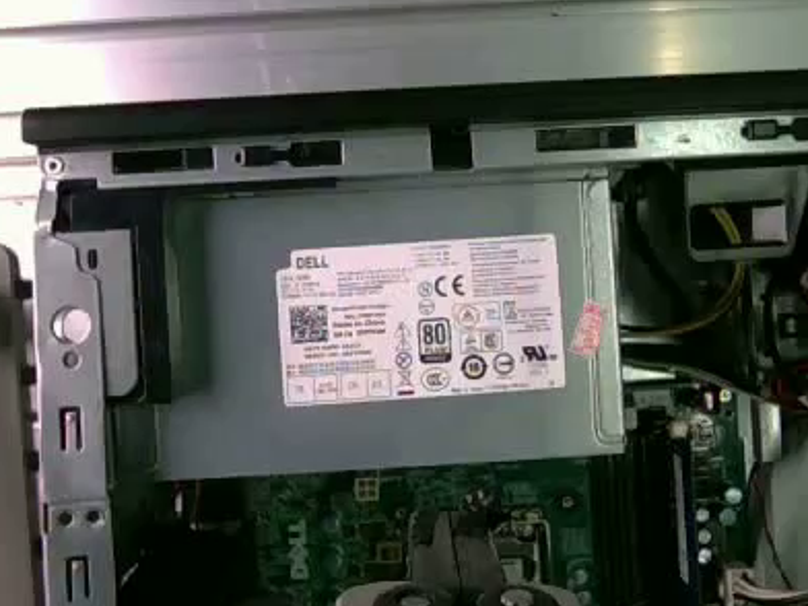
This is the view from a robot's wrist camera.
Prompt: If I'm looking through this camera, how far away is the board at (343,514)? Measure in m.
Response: 0.36 meters

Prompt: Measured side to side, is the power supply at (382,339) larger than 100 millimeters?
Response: no

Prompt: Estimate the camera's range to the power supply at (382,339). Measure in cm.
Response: 22 centimeters

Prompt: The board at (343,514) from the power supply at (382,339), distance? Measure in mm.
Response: 170 millimeters

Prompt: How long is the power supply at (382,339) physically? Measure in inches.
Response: 5 inches

